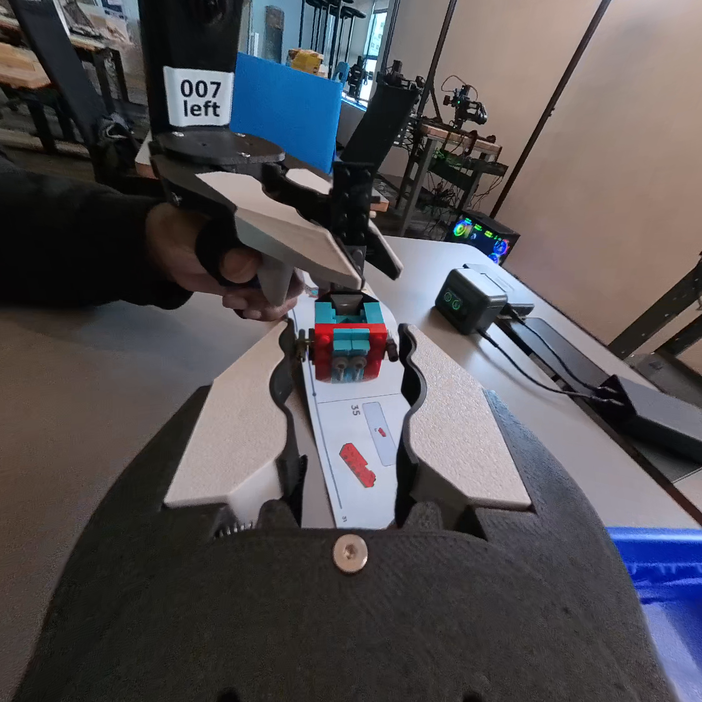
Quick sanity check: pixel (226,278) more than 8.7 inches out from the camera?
no

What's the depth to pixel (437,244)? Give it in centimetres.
62.8 centimetres

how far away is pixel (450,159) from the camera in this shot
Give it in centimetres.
229.3 centimetres

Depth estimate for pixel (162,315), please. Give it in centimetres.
28.5 centimetres

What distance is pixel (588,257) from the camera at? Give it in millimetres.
2258 millimetres

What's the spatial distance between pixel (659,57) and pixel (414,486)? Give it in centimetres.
318.8 centimetres

